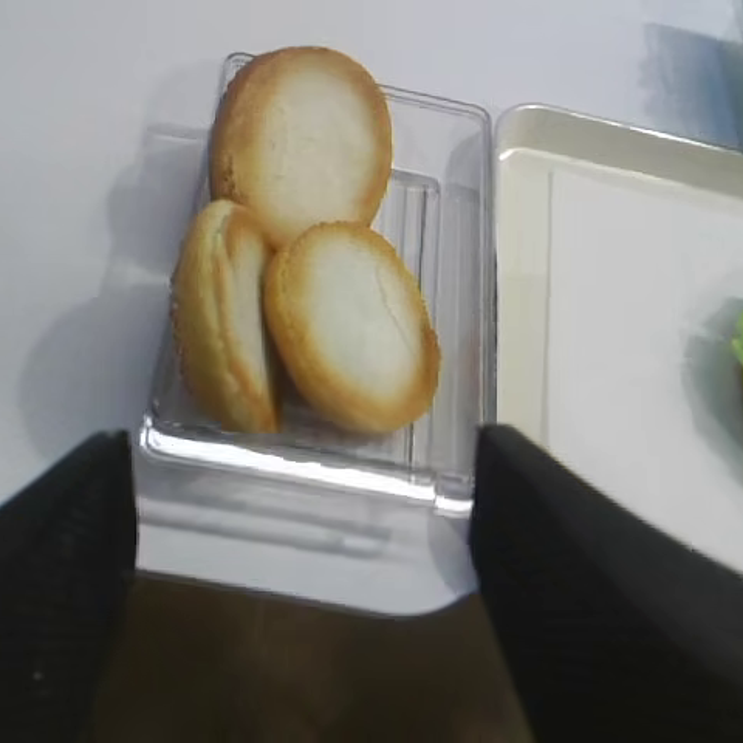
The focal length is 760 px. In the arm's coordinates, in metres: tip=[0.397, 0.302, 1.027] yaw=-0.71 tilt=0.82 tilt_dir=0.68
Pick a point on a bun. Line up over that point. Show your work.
Bun: at (345, 310)
Going straight down, the gripper lands at: (200, 621)
Error right in the image ≈ 0.051 m
Error up in the image ≈ 0.117 m
Image right, in the arm's axes = (cos(yaw), sin(yaw)) = (cos(-0.71), sin(-0.71)) = (0.758, -0.652)
Image up, in the arm's axes = (-sin(yaw), cos(yaw)) = (0.652, 0.758)
Move = error right · image right + error up · image up = 0.051 · (0.758, -0.652) + 0.117 · (0.652, 0.758) = (0.115, 0.055) m
Target = tip + move = (0.397, 0.302) + (0.115, 0.055) = (0.512, 0.357) m
Distance to move = √(0.115² + 0.055²) = 0.127 m
Lined up before the move (within 0.02 m)? 0.127 ≥ 0.02, so no
